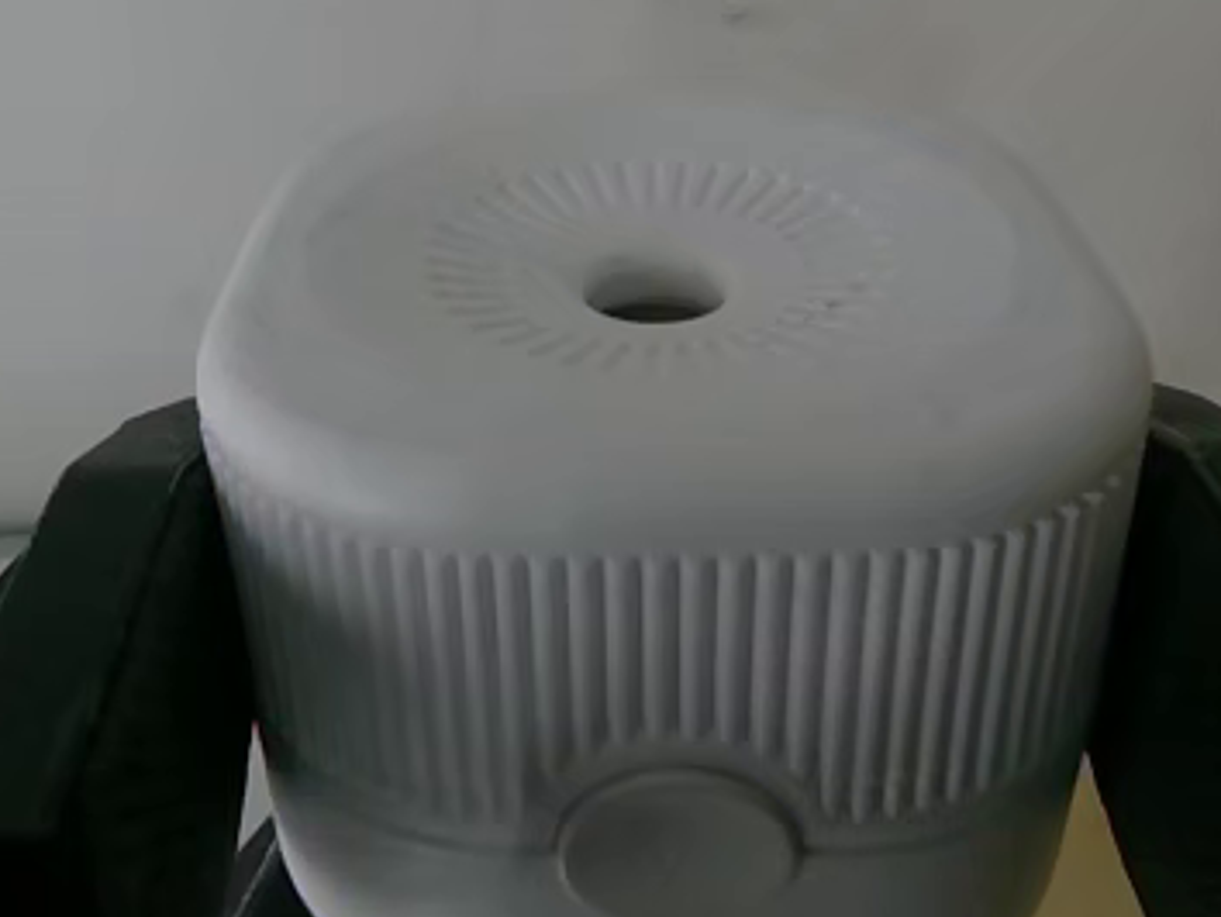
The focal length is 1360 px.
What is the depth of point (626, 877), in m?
0.07
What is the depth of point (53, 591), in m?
0.07
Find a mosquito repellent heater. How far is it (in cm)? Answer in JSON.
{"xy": [677, 446], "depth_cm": 6.7}
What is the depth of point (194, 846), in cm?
7.3
